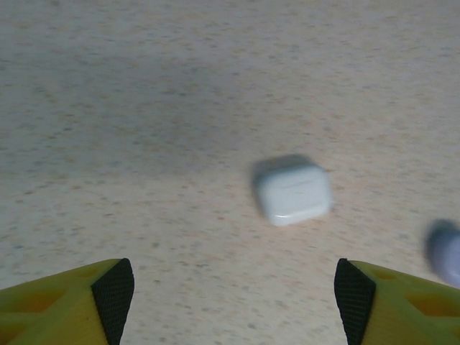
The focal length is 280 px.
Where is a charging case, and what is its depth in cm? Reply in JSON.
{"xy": [292, 190], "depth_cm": 21.8}
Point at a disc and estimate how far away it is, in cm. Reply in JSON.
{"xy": [445, 250], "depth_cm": 23.8}
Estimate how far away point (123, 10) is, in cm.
24.2
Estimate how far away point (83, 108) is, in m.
0.222
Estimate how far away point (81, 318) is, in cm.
6.6
